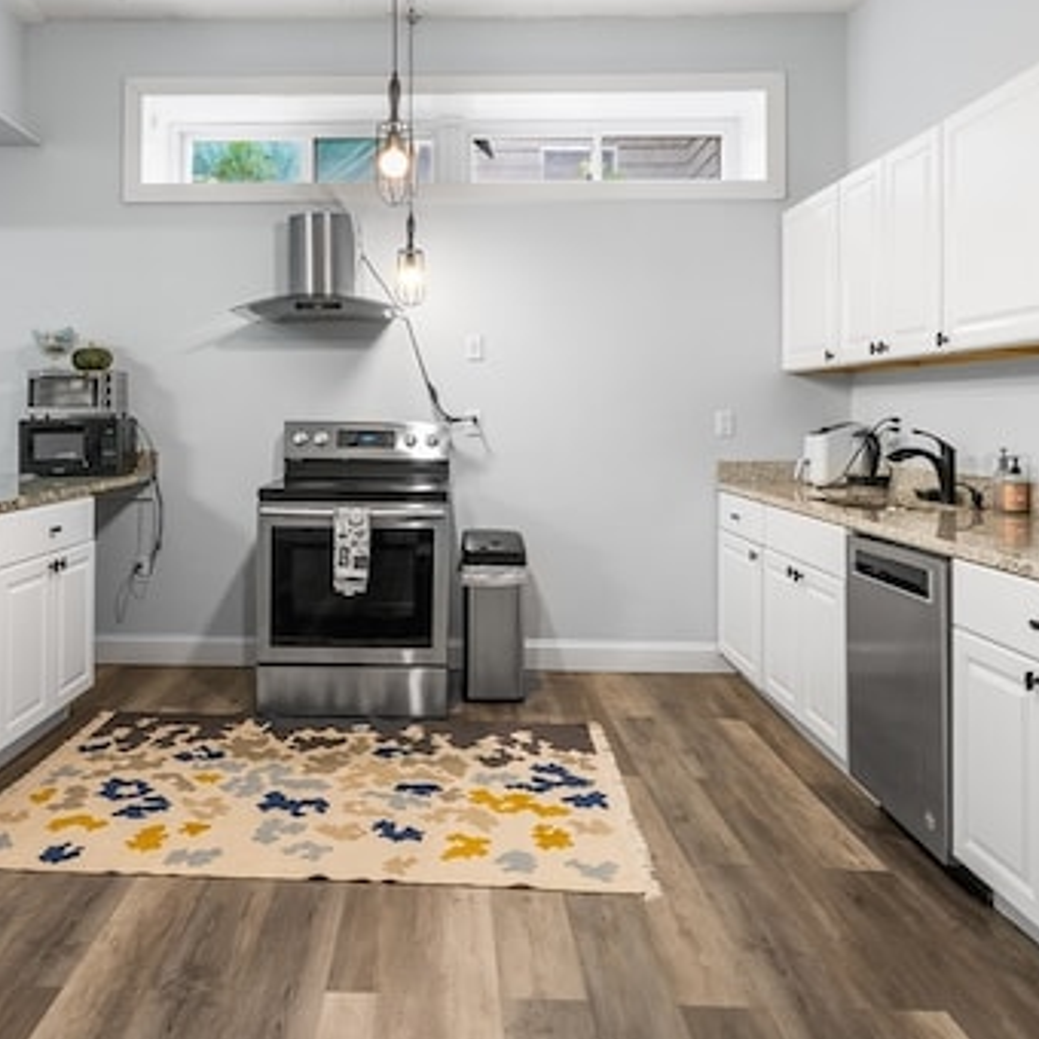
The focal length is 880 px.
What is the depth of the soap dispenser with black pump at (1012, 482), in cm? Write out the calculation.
Edge pixels: (1008, 448), (1007, 514)
True size ≈ 20.0 cm
Apparent size = √((1008 − 1007)² + (514 − 448)²) = 66 px
Distance = focal length × true size ÷ apparent size = 880 × 20.0 ÷ 66 = 266.7 cm
